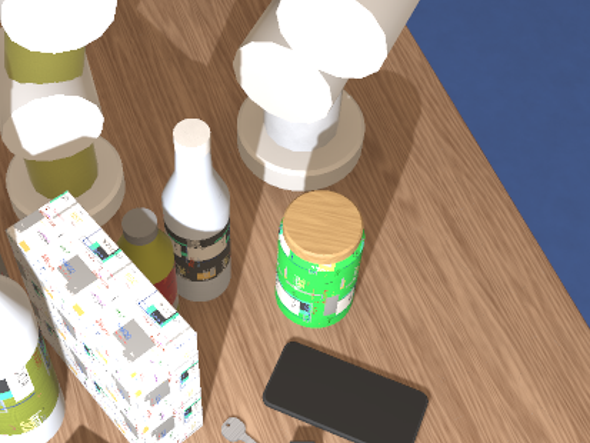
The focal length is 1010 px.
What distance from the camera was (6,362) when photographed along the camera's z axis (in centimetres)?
76.0

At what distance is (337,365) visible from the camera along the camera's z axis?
95.2cm

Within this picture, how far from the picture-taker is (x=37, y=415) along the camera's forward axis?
857mm

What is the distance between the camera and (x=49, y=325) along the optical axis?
89.6cm

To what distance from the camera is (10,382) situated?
786 mm

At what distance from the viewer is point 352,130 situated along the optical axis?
1068 millimetres

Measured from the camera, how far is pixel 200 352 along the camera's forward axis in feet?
3.152

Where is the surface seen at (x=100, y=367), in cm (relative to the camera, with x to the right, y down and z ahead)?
(-15.6, 11.7, 81.3)

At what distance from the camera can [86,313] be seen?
30.18 inches

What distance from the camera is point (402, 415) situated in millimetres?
928
